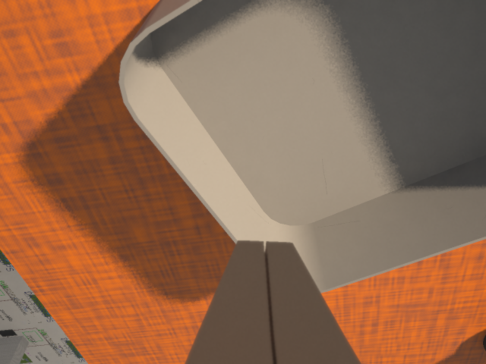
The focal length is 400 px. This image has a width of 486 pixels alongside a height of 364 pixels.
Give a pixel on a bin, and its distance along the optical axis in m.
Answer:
(322, 122), 0.250 m

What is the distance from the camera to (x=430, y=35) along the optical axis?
21.7 centimetres

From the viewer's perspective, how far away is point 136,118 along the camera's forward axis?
0.179m

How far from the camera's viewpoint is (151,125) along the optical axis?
0.615 feet

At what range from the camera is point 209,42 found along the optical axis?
0.720 ft

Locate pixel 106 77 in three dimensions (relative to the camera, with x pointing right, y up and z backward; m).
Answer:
(-0.080, 0.061, -0.235)

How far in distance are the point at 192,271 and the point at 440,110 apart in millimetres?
223

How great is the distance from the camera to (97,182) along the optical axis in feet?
0.922

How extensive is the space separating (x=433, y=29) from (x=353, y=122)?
0.215 feet

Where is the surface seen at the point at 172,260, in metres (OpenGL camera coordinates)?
(-0.058, -0.065, -0.331)

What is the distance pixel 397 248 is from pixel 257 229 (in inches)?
3.47

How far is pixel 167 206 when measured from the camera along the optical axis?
295 mm

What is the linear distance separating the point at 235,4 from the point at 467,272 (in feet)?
0.951

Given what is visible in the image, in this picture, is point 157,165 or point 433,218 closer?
point 433,218

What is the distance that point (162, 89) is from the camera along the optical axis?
0.712ft

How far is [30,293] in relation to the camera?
1829 mm

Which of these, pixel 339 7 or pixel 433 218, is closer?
pixel 339 7

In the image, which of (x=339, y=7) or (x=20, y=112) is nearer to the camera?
(x=339, y=7)
